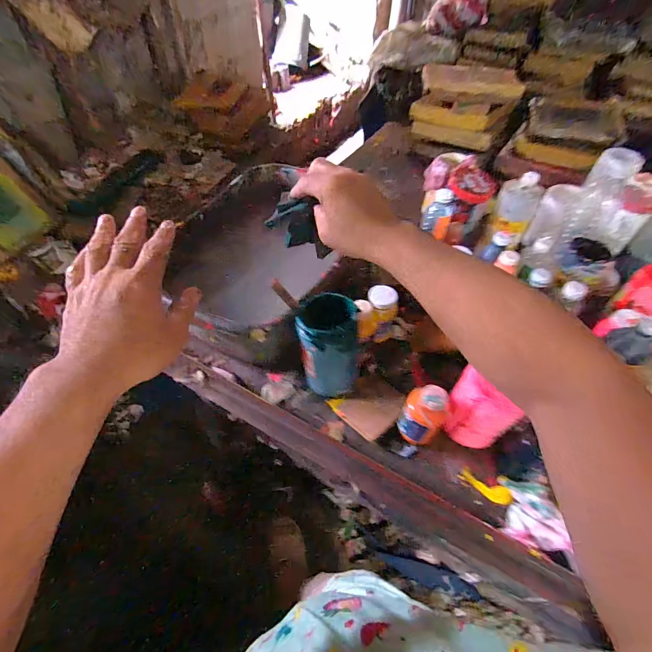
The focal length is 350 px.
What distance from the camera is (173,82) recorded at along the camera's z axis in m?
1.808

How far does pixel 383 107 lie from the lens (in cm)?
190.6

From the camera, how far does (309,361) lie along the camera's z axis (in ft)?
1.824

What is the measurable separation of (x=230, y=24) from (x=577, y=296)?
2535mm

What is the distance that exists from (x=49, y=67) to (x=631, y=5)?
2.279m

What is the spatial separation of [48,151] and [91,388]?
1.752 m

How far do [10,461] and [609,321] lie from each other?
32.53 inches

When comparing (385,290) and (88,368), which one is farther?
(385,290)

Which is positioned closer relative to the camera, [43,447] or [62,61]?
[43,447]

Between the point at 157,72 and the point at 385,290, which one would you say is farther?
the point at 157,72

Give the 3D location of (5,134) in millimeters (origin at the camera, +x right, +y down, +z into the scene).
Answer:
(-1280, -760, 1446)

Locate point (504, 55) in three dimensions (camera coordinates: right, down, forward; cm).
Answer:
(73.2, -110.2, 150.1)

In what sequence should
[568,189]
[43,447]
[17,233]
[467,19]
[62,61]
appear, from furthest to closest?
[467,19], [62,61], [17,233], [568,189], [43,447]

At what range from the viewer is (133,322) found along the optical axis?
297 mm

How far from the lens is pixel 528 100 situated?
1.197 metres

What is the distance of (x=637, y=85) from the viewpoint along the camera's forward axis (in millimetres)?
1383

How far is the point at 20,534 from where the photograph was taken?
215mm

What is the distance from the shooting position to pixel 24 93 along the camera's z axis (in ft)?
4.922

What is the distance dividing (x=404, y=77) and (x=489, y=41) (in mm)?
397

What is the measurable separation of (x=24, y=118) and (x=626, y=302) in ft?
7.122

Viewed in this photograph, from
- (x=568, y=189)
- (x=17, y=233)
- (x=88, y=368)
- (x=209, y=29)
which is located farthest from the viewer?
(x=209, y=29)

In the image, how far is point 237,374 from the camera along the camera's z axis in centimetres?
66.6

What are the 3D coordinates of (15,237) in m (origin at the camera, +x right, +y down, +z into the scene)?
(-1.088, -0.304, 1.251)
